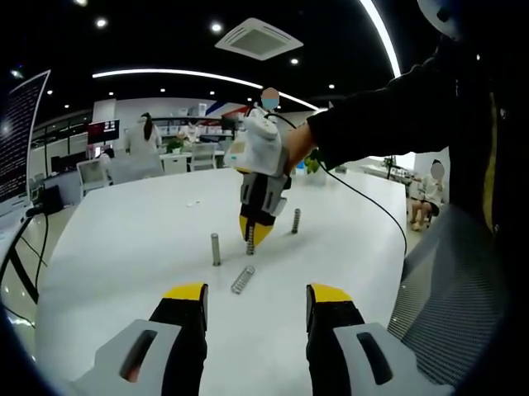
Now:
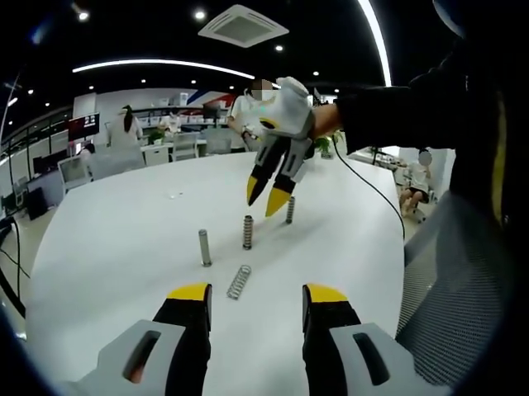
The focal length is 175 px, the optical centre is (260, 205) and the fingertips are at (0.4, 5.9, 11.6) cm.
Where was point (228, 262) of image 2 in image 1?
[235, 264]
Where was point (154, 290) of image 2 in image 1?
[166, 283]
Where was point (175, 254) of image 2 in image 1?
[189, 254]
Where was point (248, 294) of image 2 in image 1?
[252, 294]
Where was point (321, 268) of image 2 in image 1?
[324, 274]
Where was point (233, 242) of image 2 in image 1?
[241, 246]
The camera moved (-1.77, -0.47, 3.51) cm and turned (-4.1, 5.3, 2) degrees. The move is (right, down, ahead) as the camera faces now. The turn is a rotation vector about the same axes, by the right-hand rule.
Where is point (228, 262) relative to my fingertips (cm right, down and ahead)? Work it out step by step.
Same point in image 1: (235, 264)
Lens distortion: small
Without the rotation = (235, 264) rotated by (4.1, -5.3, -2) degrees = (221, 252)
Parallax in y = 252 - 262 = -10 px
Pixels from centre = 252 - 205 = 47 px
Depth = (focal length * move down - pixels from centre * move ahead) / parallax = (175 * (-0.47) - 47 * 3.51) / (-10) = (-82.25 - 164.97) / (-10) = -247.22 / (-10) = 24.7 cm
Right of the camera: about -4.7 cm
Down from the camera: about 8.5 cm
From the fingertips = (right, down, depth) - fingertips = (-4.7, 8.5, 24.7) - (0.4, 5.9, 11.6) = (-5.1, 2.6, 13.1) cm
Would closing now pinch that exact spot? no
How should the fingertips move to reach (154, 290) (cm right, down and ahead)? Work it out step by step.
Same point in image 1: (166, 283)
Lens distortion: too large to triangulate
Estimated depth: about 18.0 cm
Right of the camera: about -14.0 cm
Down from the camera: about 11.3 cm
From the fingertips = (right, down, depth) - fingertips = (-14.0, 11.3, 18.0) - (0.4, 5.9, 11.6) = (-14.4, 5.4, 6.4) cm
Would closing now pinch that exact spot? no
